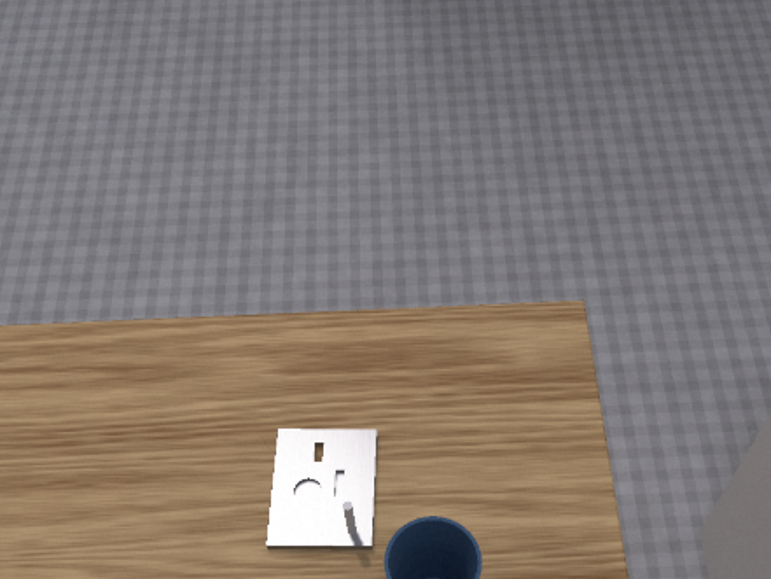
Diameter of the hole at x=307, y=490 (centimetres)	2.4
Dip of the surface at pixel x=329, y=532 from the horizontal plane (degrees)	0
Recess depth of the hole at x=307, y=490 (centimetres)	0.6
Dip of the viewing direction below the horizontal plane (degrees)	54
